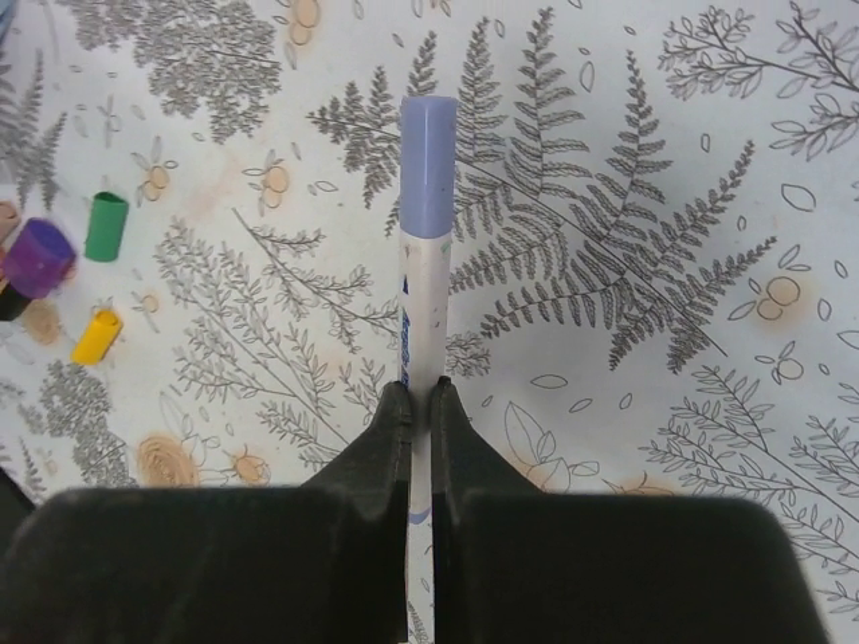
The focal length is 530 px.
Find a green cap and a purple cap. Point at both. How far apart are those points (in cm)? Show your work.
Green cap: at (109, 213), depth: about 23.0 cm
Purple cap: at (36, 262), depth: about 24.5 cm
Difference in the image plane: about 4.8 cm
Depth difference = 24.5 - 23.0 = 1.5 cm
Distance = sqrt(difference in the image plane^2 + depth difference^2) = sqrt(4.8^2 + 1.5^2) = 5.0 cm
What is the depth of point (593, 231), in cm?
16.9
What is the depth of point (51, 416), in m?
0.291
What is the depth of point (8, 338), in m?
0.288
